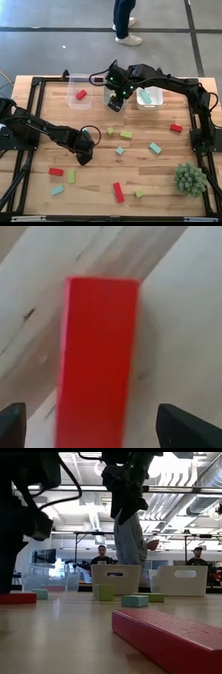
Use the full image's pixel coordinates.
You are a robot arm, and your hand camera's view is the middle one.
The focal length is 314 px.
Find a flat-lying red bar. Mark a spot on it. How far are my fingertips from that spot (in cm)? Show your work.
Where the fingertips would meet: at (97, 420), depth ≈ 11.0 cm
Flat-lying red bar: at (96, 376), depth ≈ 10.5 cm
Forward = object depth - fingertip depth = 10.5 - 11.0 = -0.5 cm
Right of the fingertips ≈ -0.1 cm
Down from the fingertips ≈ -1.5 cm
Total distance = sqrt(forward^2 + right^2 + down^2) = sqrt((-0.5)^2 + (-0.1)^2 + (-1.5)^2) = 1.6 cm
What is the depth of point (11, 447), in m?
0.085
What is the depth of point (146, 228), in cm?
11.2
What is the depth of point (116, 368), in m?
0.105
